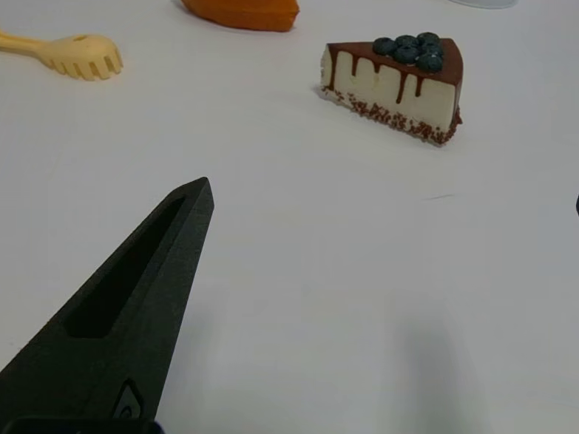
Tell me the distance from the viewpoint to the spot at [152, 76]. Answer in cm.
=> 35.8cm, roughly.
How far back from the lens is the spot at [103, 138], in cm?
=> It's about 30.0cm away.
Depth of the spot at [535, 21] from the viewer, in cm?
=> That's 49.0cm.
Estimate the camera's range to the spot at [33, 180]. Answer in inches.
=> The camera is 10.6in from the spot at [33, 180].
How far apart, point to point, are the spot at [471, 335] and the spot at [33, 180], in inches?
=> Close to 9.3in.
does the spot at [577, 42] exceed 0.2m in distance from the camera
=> Yes
